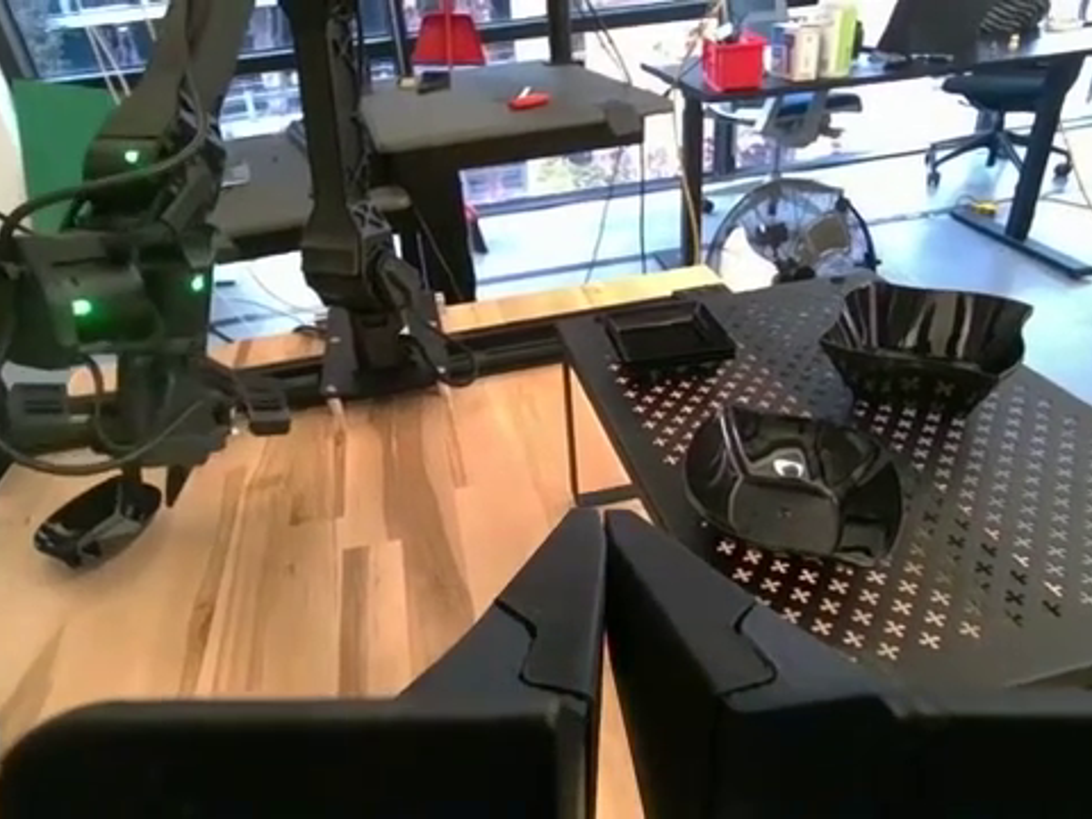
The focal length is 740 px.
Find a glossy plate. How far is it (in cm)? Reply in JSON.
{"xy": [795, 487], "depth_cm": 30.1}
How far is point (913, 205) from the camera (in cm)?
343.1
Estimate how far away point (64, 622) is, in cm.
50.8
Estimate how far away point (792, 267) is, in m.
2.095
